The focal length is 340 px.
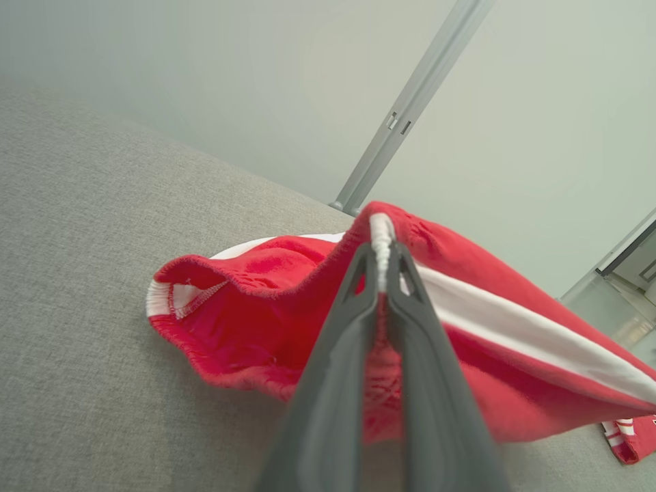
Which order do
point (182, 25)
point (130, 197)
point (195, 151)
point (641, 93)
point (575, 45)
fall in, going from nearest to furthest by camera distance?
point (130, 197) → point (195, 151) → point (182, 25) → point (575, 45) → point (641, 93)

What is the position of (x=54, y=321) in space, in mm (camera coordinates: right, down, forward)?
(-142, 39, 188)

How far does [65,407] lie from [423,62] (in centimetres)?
74.5

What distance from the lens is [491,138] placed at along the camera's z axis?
0.774 metres

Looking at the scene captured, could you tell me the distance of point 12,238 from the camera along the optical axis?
0.211 meters

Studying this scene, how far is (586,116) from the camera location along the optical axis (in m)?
0.759

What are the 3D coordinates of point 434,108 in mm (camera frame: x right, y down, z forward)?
(243, -314, 721)

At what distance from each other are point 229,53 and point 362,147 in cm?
31.9

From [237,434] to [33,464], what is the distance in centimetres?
8.6

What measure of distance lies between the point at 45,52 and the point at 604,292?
4497 mm

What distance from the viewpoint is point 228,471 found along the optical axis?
0.580 ft

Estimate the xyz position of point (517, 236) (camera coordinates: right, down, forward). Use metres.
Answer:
(0.591, -0.028, 0.968)

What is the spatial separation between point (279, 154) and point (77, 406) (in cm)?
63.9

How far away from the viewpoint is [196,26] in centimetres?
59.0

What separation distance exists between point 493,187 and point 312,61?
1.855 feet

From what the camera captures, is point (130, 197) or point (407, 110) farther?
point (407, 110)

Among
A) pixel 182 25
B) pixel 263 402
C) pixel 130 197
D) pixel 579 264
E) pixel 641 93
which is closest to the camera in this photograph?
pixel 263 402

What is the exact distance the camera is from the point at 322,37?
61.7cm

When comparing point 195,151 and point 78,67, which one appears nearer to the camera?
point 195,151

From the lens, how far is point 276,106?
0.683 metres

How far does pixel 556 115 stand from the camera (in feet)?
2.463

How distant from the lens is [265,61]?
632mm

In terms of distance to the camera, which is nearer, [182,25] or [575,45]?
[182,25]
